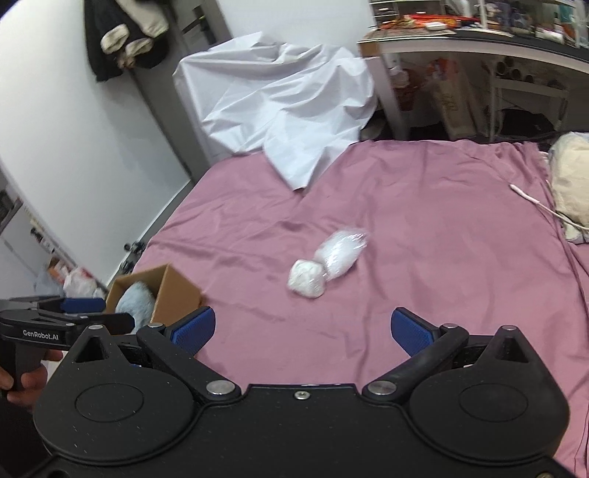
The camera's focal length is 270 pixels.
Which is farther away in this picture, the spot at pixel 514,337 or the spot at pixel 133,192?
Answer:
the spot at pixel 133,192
Do you think the spot at pixel 90,289 or the spot at pixel 313,298 is closer to the camera?
Answer:
the spot at pixel 313,298
how far is it the spot at pixel 310,370 to the spot at pixel 103,101
Answer:
approximately 171.2 cm
If I'm looking through this camera, how far away is the spot at pixel 103,101?
Answer:
approximately 111.9 cm
Let me know the depth of the spot at pixel 310,370.
Answer:
approximately 29.3 cm
